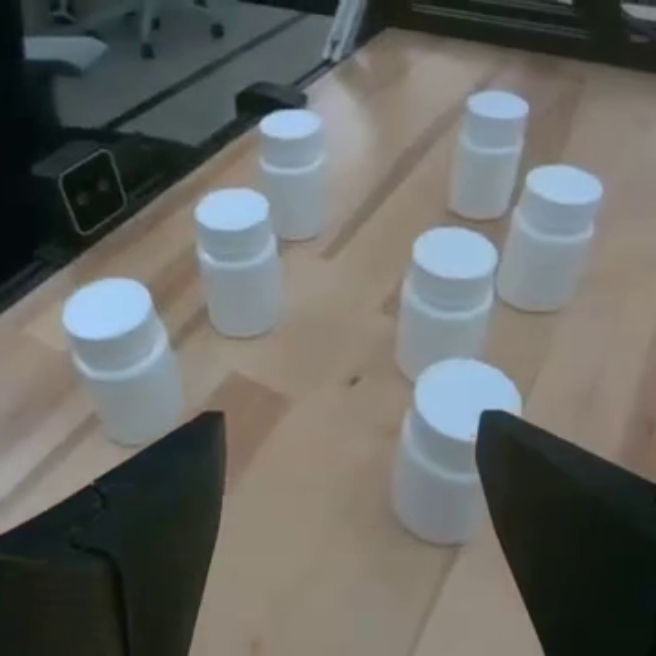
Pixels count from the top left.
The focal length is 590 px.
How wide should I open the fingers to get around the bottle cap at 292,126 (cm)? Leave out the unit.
3.5
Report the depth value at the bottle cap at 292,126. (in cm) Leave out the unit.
33.6
